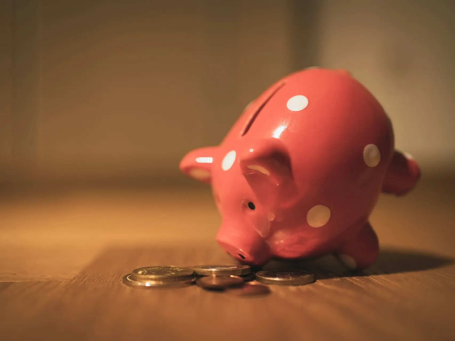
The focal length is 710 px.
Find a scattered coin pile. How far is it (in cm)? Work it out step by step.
Location: (216, 279)
Endpoints: (123, 277), (313, 280)
Span in pixels = sqrt((313 - 123)^2 + (280 - 277)^2) = 190 px
Real span ≈ 6.6 cm
Distance = focal length * real span / span in pixels = 710 * 6.6 / 190 = 24.7 cm
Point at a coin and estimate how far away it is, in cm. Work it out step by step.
Location: (155, 283)
Endpoints: (122, 281), (193, 283)
Span in pixels = sqrt((193 - 122)^2 + (283 - 281)^2) = 71 px
Real span ≈ 2.4 cm
Distance = focal length * real span / span in pixels = 710 * 2.4 / 71 = 24.0 cm
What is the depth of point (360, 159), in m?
0.249
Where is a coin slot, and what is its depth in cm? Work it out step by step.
Location: (259, 109)
Endpoints: (240, 135), (283, 82)
Span in pixels = sqrt((283 - 240)^2 + (135 - 82)^2) = 68 px
Real span ≈ 2.6 cm
Distance = focal length * real span / span in pixels = 710 * 2.6 / 68 = 27.1 cm
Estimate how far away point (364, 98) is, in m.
0.260
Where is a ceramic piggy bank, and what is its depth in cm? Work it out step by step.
Location: (304, 171)
Endpoints: (217, 234), (388, 119)
Span in pixels = sqrt((388 - 217)^2 + (234 - 119)^2) = 206 px
Real span ≈ 7.4 cm
Distance = focal length * real span / span in pixels = 710 * 7.4 / 206 = 25.5 cm
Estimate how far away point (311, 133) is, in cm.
24.8
